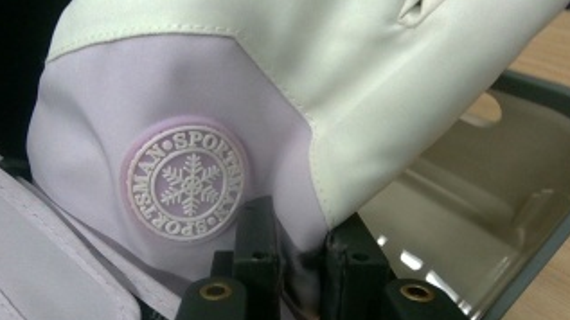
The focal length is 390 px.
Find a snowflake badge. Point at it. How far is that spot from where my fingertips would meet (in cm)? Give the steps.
Where the fingertips would meet: pixel (285, 236), depth ≈ 11.2 cm
Snowflake badge: pixel (184, 171), depth ≈ 8.4 cm
Forward = object depth − fingertip depth = 8.4 − 11.2 = -2.8 cm
Right of the fingertips ≈ -2.4 cm
Down from the fingertips ≈ -1.6 cm
Straight-line distance = √(forward² + right² + down²) = √((-2.8)² + (-2.4)² + (-1.6)²) = 4.0 cm
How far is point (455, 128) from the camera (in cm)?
23.0
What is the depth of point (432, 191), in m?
0.258
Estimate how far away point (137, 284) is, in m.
0.084
